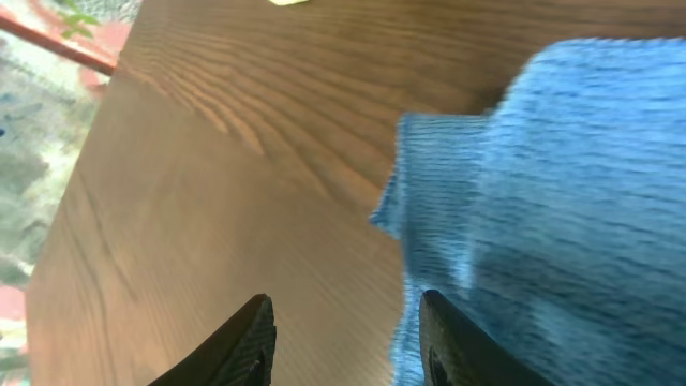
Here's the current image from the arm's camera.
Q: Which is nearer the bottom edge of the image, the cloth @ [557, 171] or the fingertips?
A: The fingertips are closer to the bottom edge than the cloth @ [557, 171].
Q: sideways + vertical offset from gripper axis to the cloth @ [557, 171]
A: Move the gripper 0.060 m right and 0.037 m up.
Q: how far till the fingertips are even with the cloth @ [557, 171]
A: Around 0.017 m to go.
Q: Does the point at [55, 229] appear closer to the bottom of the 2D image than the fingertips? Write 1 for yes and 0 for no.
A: 0.
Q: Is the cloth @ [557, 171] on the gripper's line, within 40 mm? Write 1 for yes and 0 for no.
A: 0
